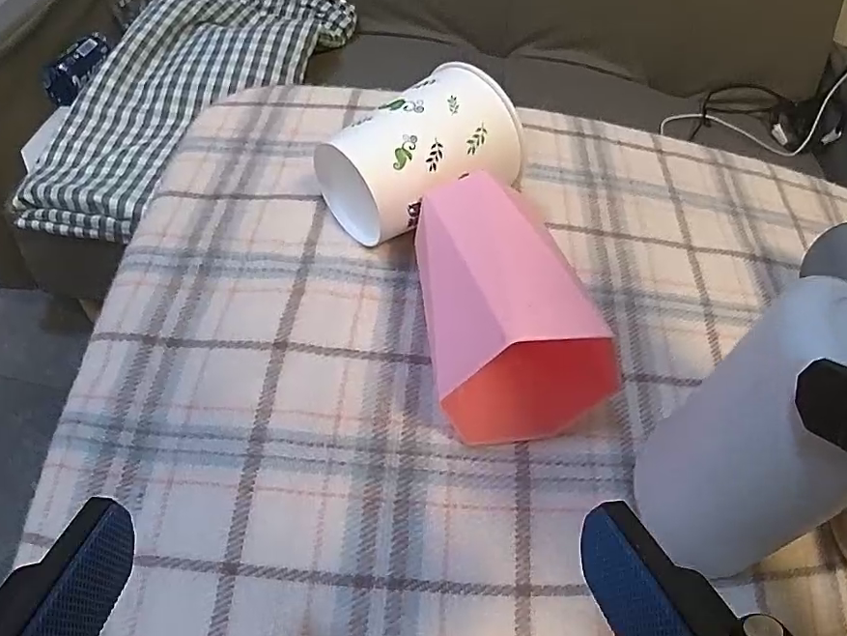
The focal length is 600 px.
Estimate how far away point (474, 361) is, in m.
0.183
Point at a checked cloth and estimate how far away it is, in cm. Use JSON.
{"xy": [230, 31], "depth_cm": 68.0}
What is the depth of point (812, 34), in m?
0.664
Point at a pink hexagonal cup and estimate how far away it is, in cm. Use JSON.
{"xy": [520, 340], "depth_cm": 17.3}
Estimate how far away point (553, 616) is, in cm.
18.0
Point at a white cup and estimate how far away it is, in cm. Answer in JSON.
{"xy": [455, 123], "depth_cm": 24.6}
